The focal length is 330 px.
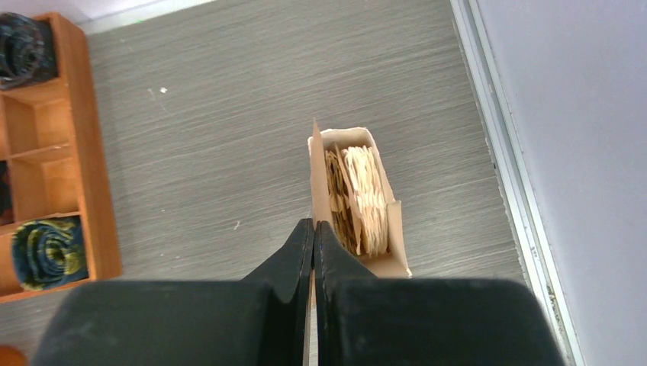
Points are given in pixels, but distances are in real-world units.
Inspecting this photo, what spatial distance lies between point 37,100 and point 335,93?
0.40m

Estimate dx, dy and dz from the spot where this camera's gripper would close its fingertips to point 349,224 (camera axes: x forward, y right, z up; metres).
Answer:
(0.151, 0.030, -0.016)

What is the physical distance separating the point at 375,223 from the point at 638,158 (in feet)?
0.74

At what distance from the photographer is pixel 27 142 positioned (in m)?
0.43

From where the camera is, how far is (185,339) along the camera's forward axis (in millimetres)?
30

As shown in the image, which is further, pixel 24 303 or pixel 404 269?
pixel 24 303

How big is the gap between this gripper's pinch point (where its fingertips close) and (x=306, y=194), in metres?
0.27

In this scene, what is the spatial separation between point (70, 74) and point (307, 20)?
1.016ft

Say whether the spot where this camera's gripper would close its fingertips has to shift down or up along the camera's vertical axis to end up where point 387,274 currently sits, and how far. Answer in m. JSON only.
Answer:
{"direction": "down", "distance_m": 0.054}

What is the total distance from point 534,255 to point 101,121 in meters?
0.59

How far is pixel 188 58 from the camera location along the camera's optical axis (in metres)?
0.44

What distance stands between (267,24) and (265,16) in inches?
0.45

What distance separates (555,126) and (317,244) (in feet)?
1.23

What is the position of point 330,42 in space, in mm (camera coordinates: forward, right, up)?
(431, 15, 190)

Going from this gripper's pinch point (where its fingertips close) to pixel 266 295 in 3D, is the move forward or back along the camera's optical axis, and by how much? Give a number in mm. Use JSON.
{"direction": "back", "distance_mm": 110}

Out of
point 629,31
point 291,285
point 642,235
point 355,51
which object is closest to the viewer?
point 291,285

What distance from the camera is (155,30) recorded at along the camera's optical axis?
0.45 metres

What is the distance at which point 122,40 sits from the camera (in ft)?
1.49

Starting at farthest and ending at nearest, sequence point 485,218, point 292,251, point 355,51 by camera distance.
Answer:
point 355,51, point 485,218, point 292,251

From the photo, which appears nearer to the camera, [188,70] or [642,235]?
[642,235]

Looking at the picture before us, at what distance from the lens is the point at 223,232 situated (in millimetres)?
423

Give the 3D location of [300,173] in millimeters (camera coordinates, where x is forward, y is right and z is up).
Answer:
(421, -25, 17)

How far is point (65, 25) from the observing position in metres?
0.42

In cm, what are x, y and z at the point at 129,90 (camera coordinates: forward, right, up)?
(44.8, -26.0, 13.3)

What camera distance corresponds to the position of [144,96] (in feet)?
1.46

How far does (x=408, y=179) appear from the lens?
16.13 inches
